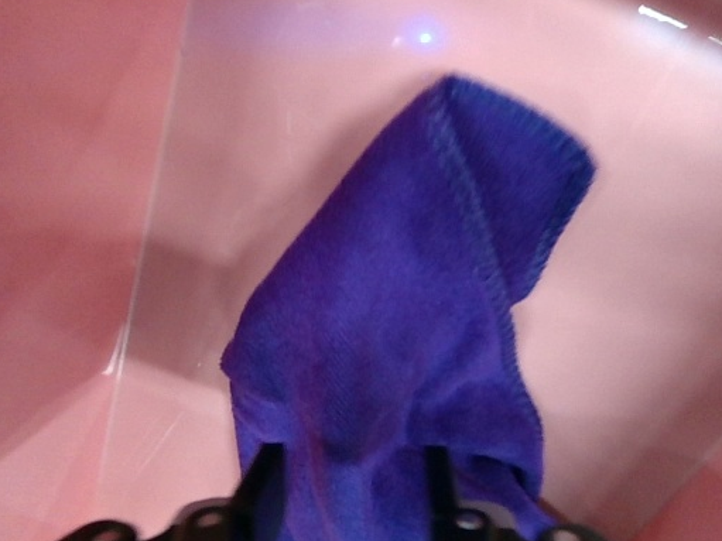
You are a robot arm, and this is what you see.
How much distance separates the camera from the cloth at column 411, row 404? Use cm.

17.8

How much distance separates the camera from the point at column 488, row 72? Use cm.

14.7

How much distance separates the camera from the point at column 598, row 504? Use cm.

21.5

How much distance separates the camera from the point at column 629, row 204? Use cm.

15.8

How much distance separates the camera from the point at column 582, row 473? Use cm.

20.8

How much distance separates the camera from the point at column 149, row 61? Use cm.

14.6

